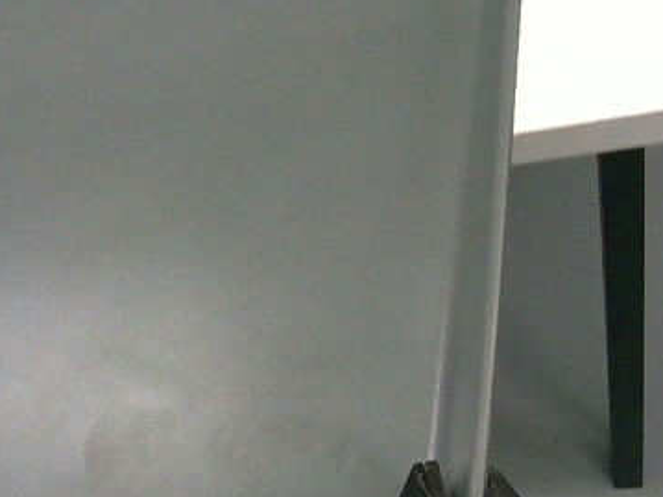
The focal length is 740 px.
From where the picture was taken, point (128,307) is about 12.9 centimetres away.
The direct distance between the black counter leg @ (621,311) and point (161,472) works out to 66.5 centimetres.
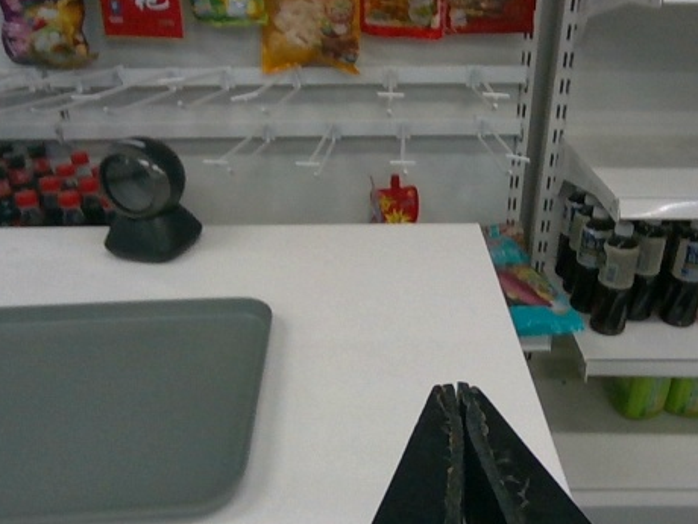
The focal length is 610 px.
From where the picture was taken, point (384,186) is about 122.3 centimetres away.
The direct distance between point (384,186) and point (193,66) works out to 41.7 centimetres.
